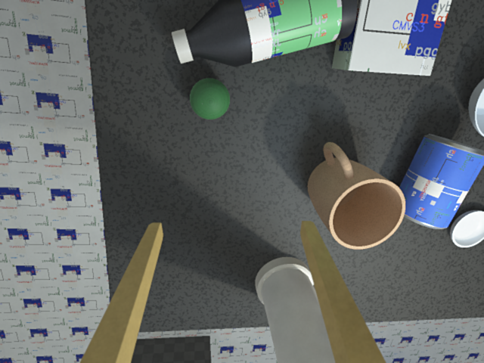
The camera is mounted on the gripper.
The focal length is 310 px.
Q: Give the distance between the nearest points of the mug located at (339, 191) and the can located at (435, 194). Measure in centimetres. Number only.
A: 3.8
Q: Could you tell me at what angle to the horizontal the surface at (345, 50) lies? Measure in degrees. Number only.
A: 90
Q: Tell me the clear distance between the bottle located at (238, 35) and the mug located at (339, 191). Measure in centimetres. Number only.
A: 10.8
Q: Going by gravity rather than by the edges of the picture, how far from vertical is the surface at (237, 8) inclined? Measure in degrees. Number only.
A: 55
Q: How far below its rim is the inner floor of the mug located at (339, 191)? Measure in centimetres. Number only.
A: 8.8
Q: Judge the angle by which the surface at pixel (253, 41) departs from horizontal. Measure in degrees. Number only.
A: 22
